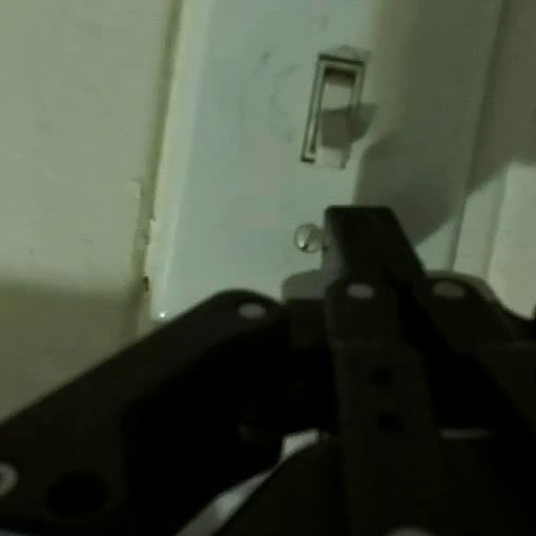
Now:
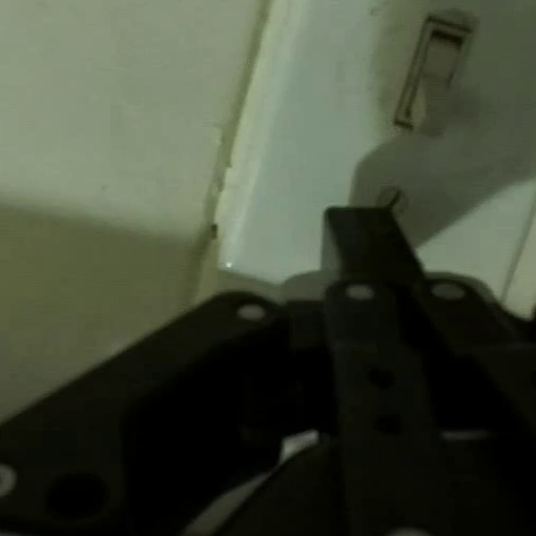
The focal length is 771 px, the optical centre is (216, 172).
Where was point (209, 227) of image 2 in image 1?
[140, 280]
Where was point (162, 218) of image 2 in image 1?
[92, 275]
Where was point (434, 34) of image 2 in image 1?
[328, 71]
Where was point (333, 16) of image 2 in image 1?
[230, 65]
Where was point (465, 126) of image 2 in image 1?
[373, 156]
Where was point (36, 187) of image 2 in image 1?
out of view
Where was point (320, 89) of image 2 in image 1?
[226, 135]
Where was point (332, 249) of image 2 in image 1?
on the gripper
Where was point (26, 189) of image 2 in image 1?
out of view
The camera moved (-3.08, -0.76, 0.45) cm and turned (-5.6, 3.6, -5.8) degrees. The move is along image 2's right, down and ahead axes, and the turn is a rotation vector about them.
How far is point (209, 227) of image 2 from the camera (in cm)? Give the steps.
In image 1: (140, 280)
Lens distortion: small
Without the rotation = (140, 280) rotated by (5.6, -3.6, 5.8) degrees = (85, 194)
Disparity in x = 85 - 209 = -124 px
Pixels from centre = 85 - 216 = -131 px
Depth = (focal length × move right - pixels from centre × move ahead) / disparity = (771 × (-3.08) - (-131) × 0.45) / (-124) = (-2374.68 - (-58.95)) / (-124) = -2315.73 / (-124) = 18.7 cm
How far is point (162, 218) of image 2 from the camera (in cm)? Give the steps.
In image 1: (92, 275)
Lens distortion: small
Without the rotation = (92, 275) rotated by (5.6, -3.6, 5.8) degrees = (37, 184)
Disparity in x = 37 - 162 = -125 px
Pixels from centre = 37 - 216 = -179 px
Depth = (focal length × move right - pixels from centre × move ahead) / disparity = (771 × (-3.08) - (-179) × 0.45) / (-125) = (-2374.68 - (-80.55)) / (-125) = -2294.13 / (-125) = 18.4 cm
